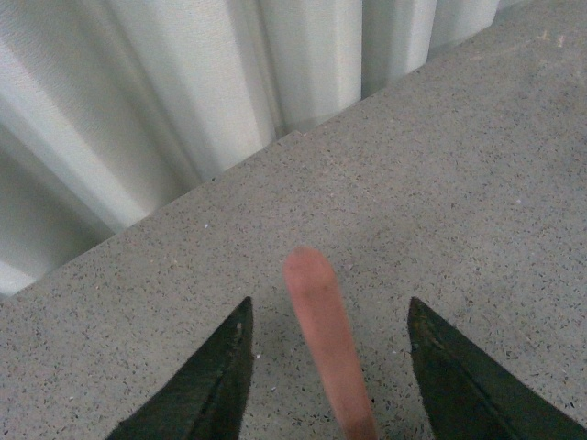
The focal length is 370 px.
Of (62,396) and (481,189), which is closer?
(62,396)

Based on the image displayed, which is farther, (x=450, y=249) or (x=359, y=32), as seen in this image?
(x=359, y=32)

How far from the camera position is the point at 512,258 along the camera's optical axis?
273 millimetres

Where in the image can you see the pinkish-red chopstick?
(323, 340)

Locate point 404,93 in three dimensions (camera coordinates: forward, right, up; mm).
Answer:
(394, 120, 141)

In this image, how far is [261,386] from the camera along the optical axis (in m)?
0.246

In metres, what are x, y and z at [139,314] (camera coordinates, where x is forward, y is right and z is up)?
(0.288, -0.122, -0.072)

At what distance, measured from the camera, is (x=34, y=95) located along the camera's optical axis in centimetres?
23.5

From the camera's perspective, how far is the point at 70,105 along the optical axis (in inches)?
9.87

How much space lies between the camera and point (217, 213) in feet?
1.103

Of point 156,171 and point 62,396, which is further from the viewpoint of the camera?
point 156,171

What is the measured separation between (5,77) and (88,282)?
166 millimetres

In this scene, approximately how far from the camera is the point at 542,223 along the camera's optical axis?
0.939 ft

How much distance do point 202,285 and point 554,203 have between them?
29.4 centimetres

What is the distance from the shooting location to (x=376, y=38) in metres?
0.406

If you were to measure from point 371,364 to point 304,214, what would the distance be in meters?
0.136

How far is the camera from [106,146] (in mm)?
287

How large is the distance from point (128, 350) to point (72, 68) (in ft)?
0.672
